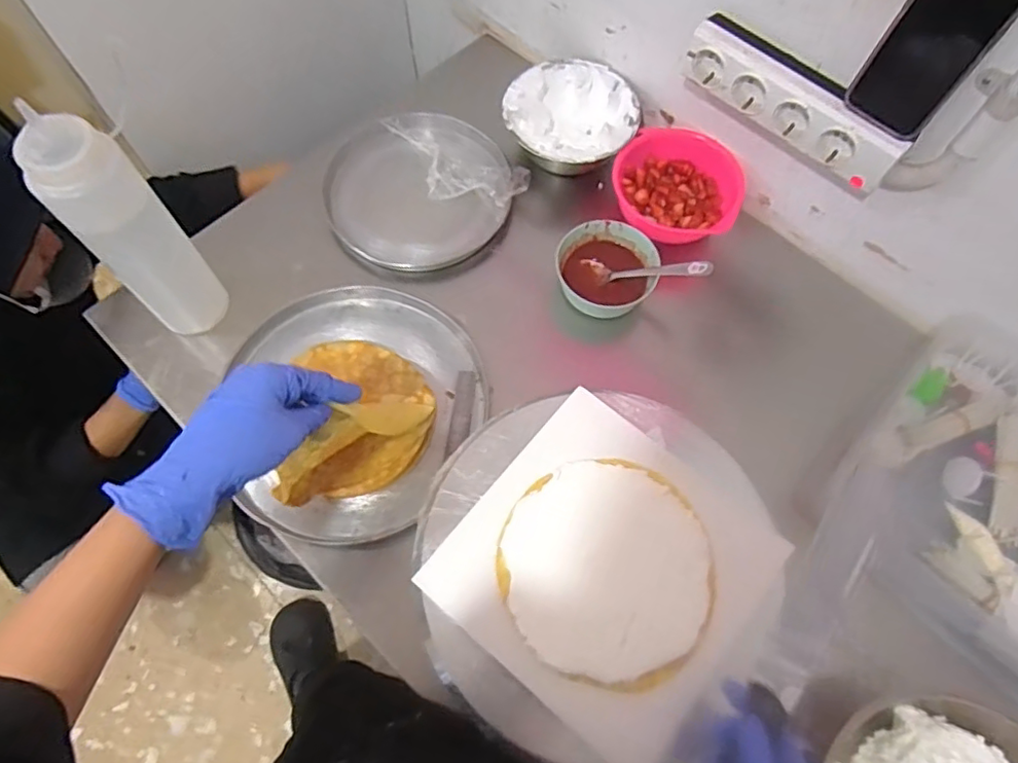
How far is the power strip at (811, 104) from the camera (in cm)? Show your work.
Edge pixels: (692, 34), (891, 167)
Physical span across the line of sight ≈ 24.3 cm
Apparent span = √((891 - 692)² + (167 - 34)²) = 239 px
Focal length ≈ 610 px
Distance from the camera = focal length × physical span / apparent span = 610 × 24.3 / 239 = 62.0 cm
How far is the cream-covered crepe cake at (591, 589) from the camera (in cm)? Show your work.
Edge pixels: (608, 458), (608, 689)
Physical span across the line of sight ≈ 17.9 cm
Apparent span = 689 - 458 = 231 px
Distance from the camera = focal length × physical span / apparent span = 610 × 17.9 / 231 = 47.3 cm
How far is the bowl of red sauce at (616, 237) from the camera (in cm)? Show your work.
Edge pixels: (553, 261), (660, 261)
Physical span across the line of sight ≈ 12.6 cm
Apparent span = 660 - 553 = 107 px
Distance from the camera = focal length × physical span / apparent span = 610 × 12.6 / 107 = 71.8 cm
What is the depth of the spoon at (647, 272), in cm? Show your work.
Edge pixels: (580, 263), (714, 266)
Physical span across the line of sight ≈ 15.2 cm
Apparent span = √((714 - 580)² + (266 - 263)²) = 134 px
Distance from the camera = focal length × physical span / apparent span = 610 × 15.2 / 134 = 69.2 cm
